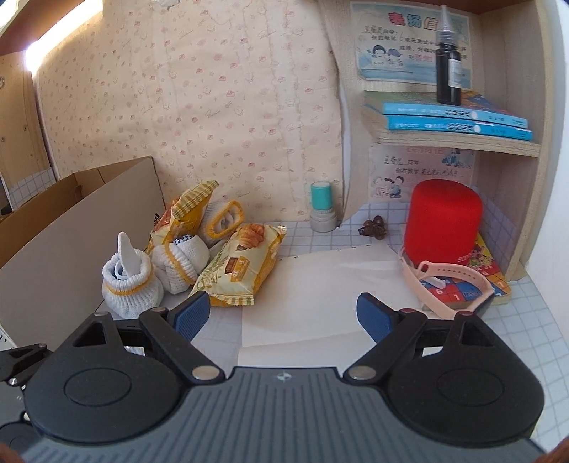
> How long would a straight line from the socks at (128, 285) to the snack packet at (242, 264) be?
Just about 4.2 inches.
> Work out how far the snack packet at (242, 264) is from the camera's viewpoint.
Approximately 9.1 inches.
> How far is it from the teal stamp at (322, 207) over to the black bottle at (448, 71)?
About 8.6 inches, straight-line.
> Which object lies further away from the lens, the shelf at (459, 141) or the socks at (128, 285)?
The socks is deeper.
> Work out how far the shelf at (459, 141) is from the white paper sheet at (320, 285).
It's about 7.1 inches.
> Which has the larger depth value, the teal stamp at (322, 207) or the red cylinder at (445, 221)?
The teal stamp is further away.
> between point (221, 320) and the black bottle at (448, 71) which is further from camera
Point (221, 320) is more distant.
